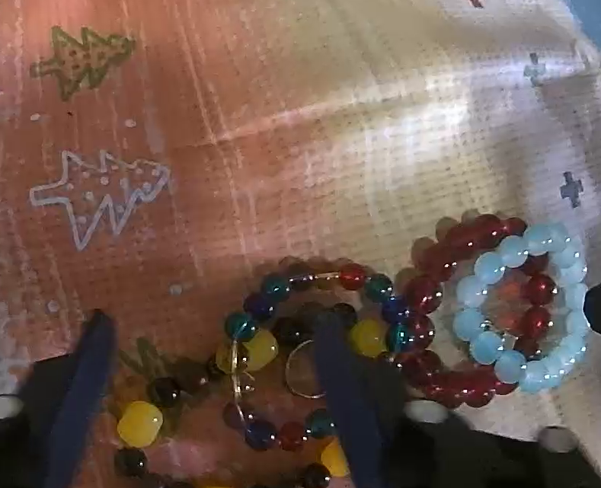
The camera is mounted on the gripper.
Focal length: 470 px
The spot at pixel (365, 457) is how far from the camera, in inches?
The camera is 3.1 in from the spot at pixel (365, 457).
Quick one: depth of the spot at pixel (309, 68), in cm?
Somewhere near 16.6 cm.
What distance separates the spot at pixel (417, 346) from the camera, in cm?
Estimated at 15.2 cm.
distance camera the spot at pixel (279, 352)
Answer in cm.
14.3 cm.
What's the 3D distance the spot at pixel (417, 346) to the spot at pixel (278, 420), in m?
0.052 m
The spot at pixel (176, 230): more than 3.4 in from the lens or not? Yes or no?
Yes
